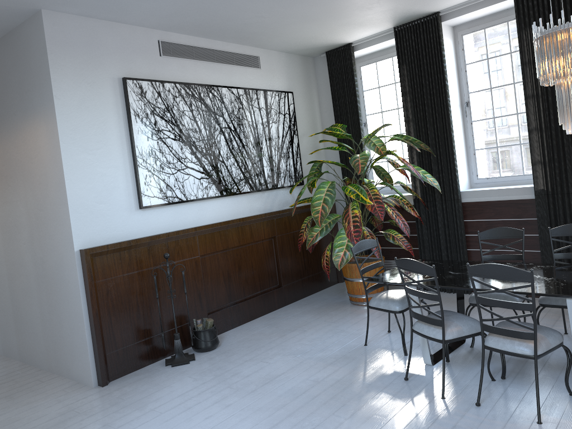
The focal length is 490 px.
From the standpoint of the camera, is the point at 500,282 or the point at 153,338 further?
the point at 153,338

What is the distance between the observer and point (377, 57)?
22.4 ft

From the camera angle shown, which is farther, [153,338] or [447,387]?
[153,338]

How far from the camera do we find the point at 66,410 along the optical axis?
3.94 meters

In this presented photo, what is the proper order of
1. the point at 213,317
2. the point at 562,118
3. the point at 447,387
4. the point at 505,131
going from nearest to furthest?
the point at 562,118 < the point at 447,387 < the point at 213,317 < the point at 505,131

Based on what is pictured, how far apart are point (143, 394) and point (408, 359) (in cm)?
220

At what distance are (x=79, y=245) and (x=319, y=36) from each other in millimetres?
3728

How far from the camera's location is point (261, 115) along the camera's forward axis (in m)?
6.21

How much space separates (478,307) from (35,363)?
173 inches

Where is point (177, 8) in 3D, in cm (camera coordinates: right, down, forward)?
(-100, -173, 460)

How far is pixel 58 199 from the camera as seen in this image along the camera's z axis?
173 inches

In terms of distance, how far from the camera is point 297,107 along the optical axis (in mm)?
6842

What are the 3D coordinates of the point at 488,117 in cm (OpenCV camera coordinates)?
(240, -92, 587)

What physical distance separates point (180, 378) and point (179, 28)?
11.3ft

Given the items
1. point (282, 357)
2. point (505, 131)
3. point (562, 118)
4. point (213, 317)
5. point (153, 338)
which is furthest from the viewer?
point (505, 131)

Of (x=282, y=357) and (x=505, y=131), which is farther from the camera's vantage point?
(x=505, y=131)

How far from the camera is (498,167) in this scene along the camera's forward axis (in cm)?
585

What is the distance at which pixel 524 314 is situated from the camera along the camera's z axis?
297 centimetres

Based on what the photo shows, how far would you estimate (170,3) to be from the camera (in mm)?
4450

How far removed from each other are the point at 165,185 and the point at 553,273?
355 cm

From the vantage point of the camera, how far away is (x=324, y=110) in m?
7.20

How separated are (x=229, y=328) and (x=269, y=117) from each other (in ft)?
8.67

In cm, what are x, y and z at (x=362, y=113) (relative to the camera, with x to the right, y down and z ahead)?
(110, -117, 712)
